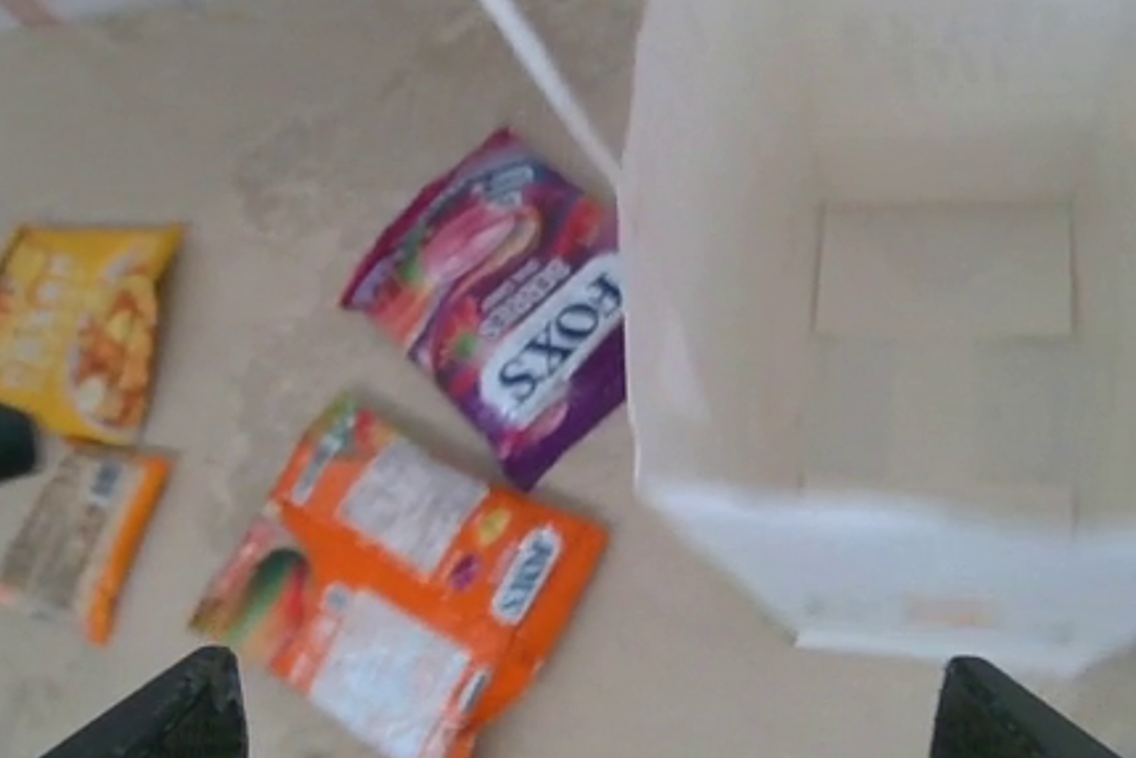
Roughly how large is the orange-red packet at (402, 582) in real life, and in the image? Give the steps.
True span ≈ 12.3 cm
Edges: (325, 712), (467, 476)
Span in the image = √((467 - 325)² + (712 - 476)²) = 275 px
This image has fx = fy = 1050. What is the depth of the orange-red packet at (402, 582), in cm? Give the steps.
Distance from the camera = focal length · true span / span in the image = 1050 · 12.3 / 275 = 47.0 cm
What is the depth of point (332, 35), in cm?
65.2
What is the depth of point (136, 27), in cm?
71.5
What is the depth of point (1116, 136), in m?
0.379
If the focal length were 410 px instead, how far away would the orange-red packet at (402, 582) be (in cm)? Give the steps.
Distance from the camera = focal length · true span / span in the image = 410 · 12.3 / 275 = 18.3 cm
